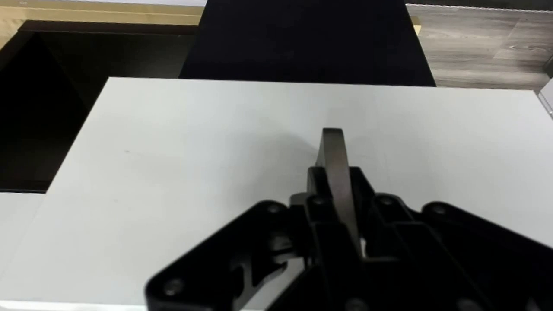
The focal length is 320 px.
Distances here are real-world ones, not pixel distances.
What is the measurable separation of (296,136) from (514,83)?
2.224 m

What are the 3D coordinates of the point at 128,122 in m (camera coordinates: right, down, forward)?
(-0.107, -0.024, 0.227)

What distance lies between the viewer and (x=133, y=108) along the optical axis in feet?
0.776

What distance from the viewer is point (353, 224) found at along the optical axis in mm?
136

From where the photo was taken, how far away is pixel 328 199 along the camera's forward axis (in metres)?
0.128

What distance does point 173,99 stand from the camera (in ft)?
0.800

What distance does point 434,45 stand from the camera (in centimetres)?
171.4

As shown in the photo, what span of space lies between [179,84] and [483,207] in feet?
0.752

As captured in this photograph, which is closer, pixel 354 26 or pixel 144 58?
pixel 354 26

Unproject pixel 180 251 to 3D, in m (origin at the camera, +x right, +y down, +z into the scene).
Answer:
(-0.051, 0.050, 0.166)

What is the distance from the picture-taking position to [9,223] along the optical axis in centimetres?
39.3

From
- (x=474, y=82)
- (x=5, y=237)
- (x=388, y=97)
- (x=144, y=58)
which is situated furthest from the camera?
(x=474, y=82)

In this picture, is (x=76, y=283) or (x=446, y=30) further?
(x=446, y=30)

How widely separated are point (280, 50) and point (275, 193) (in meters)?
0.287

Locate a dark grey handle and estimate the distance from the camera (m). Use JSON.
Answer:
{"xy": [335, 147], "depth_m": 0.166}

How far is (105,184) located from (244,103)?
11.0 cm

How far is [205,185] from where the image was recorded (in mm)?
193

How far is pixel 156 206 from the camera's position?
18.3cm
